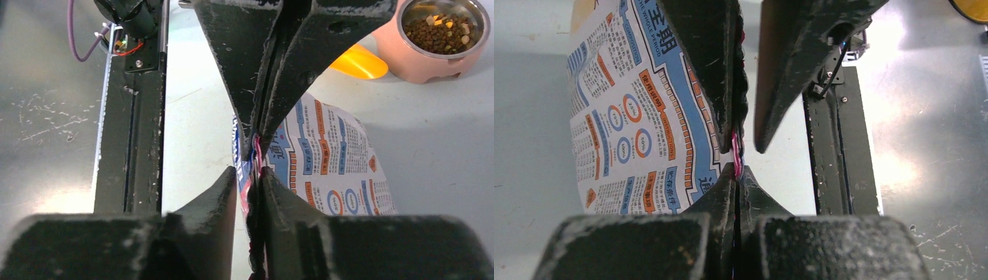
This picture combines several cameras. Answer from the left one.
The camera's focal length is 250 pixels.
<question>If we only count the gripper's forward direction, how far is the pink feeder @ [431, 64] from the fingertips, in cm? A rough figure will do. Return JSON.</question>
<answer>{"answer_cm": 26}</answer>
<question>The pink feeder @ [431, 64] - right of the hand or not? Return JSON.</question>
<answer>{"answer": true}</answer>
